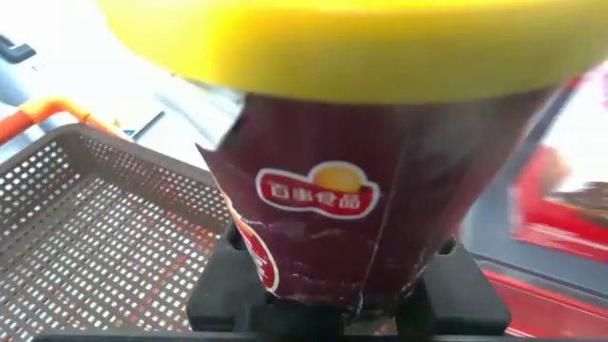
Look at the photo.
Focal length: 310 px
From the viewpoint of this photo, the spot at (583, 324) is 19.7 centimeters away.
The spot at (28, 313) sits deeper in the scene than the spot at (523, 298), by 12.8 centimeters.
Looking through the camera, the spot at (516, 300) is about 21.1 centimeters away.
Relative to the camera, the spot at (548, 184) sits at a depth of 19.9 centimeters.
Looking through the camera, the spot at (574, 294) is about 19.9 centimeters away.
